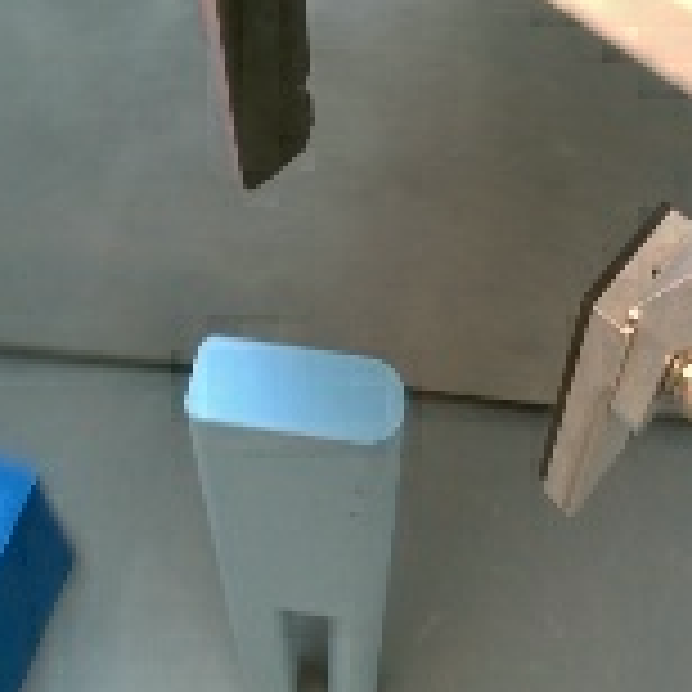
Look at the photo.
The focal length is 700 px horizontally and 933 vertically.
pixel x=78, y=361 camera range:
0.37 m
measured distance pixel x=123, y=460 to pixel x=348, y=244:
0.13 m
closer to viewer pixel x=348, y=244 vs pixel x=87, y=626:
pixel x=87, y=626
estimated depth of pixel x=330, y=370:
0.17 m
